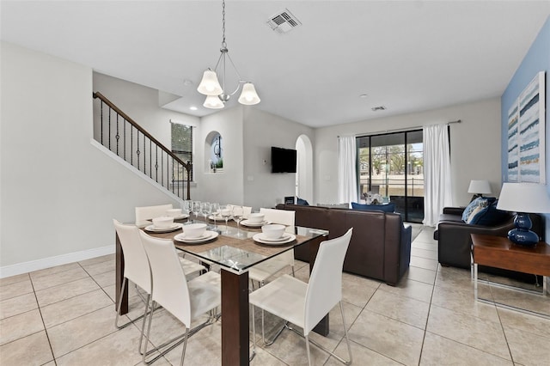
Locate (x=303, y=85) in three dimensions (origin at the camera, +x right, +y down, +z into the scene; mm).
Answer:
(504, -1709, 3959)

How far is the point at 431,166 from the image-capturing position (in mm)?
5418

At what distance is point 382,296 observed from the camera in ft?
7.53

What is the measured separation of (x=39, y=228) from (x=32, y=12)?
250 centimetres

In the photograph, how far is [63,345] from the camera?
5.38 ft

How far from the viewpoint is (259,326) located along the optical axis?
6.09 ft

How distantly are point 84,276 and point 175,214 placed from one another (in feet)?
5.41

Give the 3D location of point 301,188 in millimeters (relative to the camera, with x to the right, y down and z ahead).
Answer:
(890, 190, 7672)

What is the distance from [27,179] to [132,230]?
2.62 m

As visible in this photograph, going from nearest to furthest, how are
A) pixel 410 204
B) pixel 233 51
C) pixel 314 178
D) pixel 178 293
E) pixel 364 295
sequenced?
pixel 178 293 < pixel 364 295 < pixel 233 51 < pixel 410 204 < pixel 314 178

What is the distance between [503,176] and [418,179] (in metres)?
1.60

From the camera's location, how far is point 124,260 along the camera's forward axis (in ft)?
6.59

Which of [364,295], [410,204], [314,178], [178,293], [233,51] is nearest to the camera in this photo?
[178,293]

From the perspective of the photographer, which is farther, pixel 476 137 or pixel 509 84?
pixel 476 137

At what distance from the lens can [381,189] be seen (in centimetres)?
632

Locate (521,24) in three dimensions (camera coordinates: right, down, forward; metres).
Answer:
(2.61, -1.68, 2.39)

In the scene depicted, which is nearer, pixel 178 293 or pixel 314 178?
pixel 178 293

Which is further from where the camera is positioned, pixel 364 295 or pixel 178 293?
pixel 364 295

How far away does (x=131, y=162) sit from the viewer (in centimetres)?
461

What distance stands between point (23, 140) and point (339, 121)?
6.33 meters

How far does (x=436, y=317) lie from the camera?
1952 mm

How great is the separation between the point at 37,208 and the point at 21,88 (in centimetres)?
153

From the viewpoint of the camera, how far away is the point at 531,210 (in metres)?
2.04
